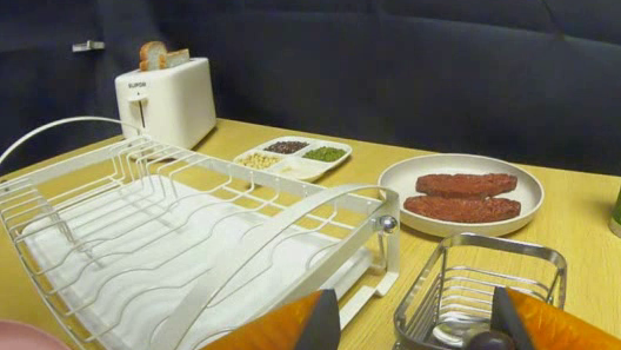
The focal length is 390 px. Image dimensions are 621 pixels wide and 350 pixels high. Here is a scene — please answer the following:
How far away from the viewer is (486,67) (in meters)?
0.57

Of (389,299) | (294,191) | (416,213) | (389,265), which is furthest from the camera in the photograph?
(416,213)

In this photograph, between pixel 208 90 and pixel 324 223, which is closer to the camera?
pixel 324 223

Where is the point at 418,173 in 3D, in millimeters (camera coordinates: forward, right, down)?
(502, 143, -1)

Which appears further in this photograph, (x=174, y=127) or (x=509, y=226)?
(x=174, y=127)

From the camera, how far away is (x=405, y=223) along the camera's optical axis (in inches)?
15.34

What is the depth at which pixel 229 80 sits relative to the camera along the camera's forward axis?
845mm

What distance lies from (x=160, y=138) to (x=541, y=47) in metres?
0.65

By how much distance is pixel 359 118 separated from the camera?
2.372 feet

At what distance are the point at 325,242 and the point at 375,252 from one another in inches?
2.37

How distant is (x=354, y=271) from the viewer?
0.31 metres

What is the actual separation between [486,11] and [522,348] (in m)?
0.62

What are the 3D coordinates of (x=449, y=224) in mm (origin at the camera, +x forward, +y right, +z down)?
(354, 132, 57)

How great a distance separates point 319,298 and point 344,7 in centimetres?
65.2

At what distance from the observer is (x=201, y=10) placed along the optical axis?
0.81 meters

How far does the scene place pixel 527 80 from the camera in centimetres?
54.5

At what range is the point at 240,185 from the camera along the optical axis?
52.2 centimetres

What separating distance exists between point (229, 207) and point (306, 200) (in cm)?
26.4

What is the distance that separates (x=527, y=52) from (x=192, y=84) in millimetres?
590

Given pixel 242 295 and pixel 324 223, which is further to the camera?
pixel 324 223

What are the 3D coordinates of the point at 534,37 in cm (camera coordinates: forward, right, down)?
(51.2, 35.5, -26.0)

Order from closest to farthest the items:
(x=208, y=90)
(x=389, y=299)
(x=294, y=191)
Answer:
(x=389, y=299) → (x=294, y=191) → (x=208, y=90)

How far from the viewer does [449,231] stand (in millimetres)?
355
